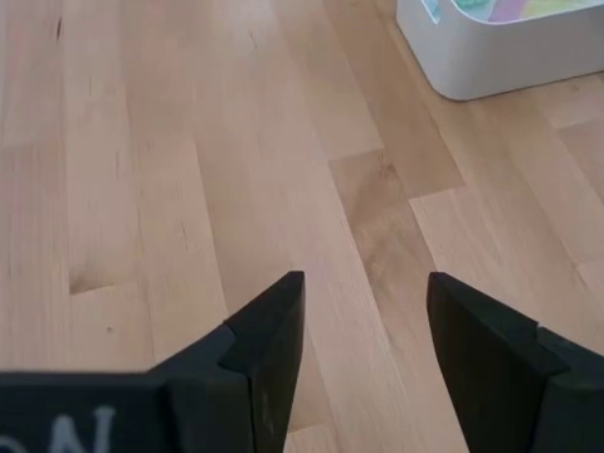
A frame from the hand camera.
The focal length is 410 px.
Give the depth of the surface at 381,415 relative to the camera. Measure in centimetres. 23.0 cm.
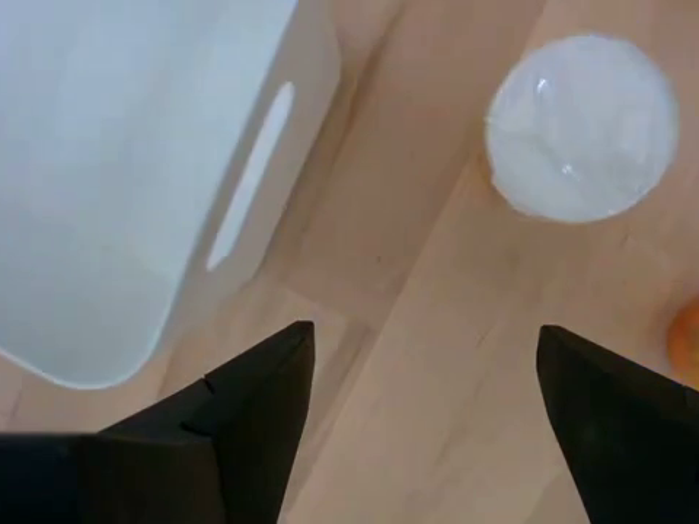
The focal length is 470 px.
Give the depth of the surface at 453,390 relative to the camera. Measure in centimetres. 19.2 cm.
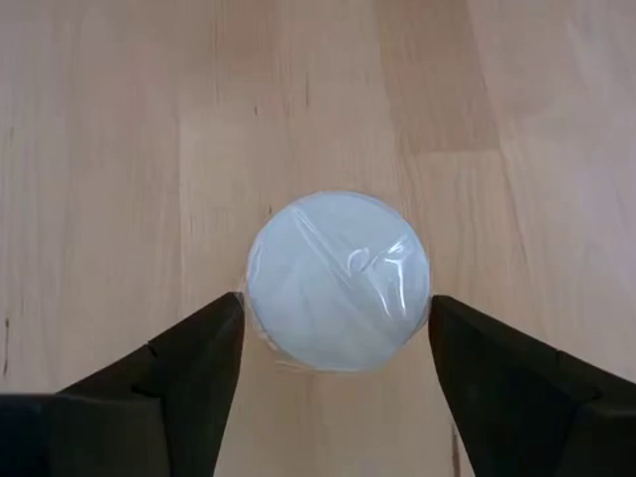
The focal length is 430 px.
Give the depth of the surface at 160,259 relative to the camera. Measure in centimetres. 16.4 cm.
